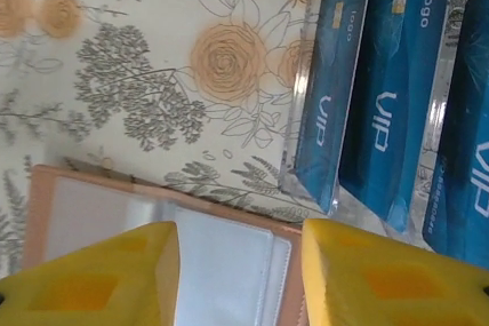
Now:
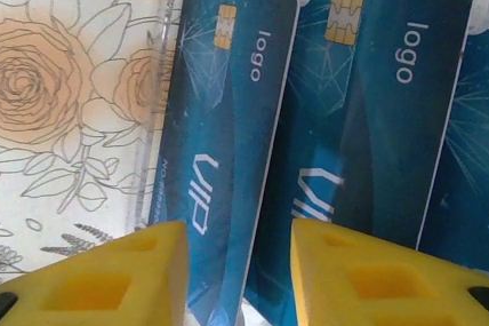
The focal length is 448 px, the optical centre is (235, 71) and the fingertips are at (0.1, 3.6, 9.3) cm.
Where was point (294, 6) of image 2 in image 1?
out of view
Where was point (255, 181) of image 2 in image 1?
[348, 99]
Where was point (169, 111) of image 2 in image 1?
[309, 78]
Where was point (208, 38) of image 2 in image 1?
[330, 25]
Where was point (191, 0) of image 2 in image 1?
[324, 6]
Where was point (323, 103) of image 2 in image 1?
[389, 51]
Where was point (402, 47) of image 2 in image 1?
[424, 7]
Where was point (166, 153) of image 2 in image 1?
[306, 106]
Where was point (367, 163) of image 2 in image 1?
[406, 83]
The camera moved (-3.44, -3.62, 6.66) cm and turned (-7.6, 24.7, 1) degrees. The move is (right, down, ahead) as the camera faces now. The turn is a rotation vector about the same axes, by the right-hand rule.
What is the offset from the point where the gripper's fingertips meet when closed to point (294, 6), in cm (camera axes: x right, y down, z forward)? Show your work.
Match in image 1: out of view, so can't triangulate
Estimated depth ~ 9.0 cm
Right of the camera = (x - centre x) * depth / focal length = (294 - 235) * 9.0 / 448 = 1.2 cm
Down from the camera = (y - centre y) * depth / focal length = (6 - 71) * 9.0 / 448 = -1.3 cm
From the fingertips = (right, down, depth) - fingertips = (1.2, -1.3, 9.0) - (0.1, 3.6, 9.3) = (1.1, -4.9, -0.3) cm
If I closed now, would that point be between the fingertips? no
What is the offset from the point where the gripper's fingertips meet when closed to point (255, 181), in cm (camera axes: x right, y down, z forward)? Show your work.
Match in image 1: (348, 99)
Lens distortion: small
With the camera's turn undone = (348, 99) rotated by (7.6, -24.7, -1) degrees = (151, 38)
Disparity in y = 38 - 181 = -143 px
Pixels from centre = 38 - 71 = -33 px
Depth = (focal length * move down - pixels from centre * move ahead) / disparity = (448 * (-3.62) - (-33) * 6.66) / (-143) = (-1621.76 - (-219.78)) / (-143) = -1401.98 / (-143) = 9.8 cm
Right of the camera = (x - centre x) * depth / focal length = (255 - 235) * 9.8 / 448 = 0.4 cm
Down from the camera = (y - centre y) * depth / focal length = (181 - 71) * 9.8 / 448 = 2.4 cm
From the fingertips = (right, down, depth) - fingertips = (0.4, 2.4, 9.8) - (0.1, 3.6, 9.3) = (0.3, -1.2, 0.5) cm
If I closed now, would that point be between the fingertips? maybe
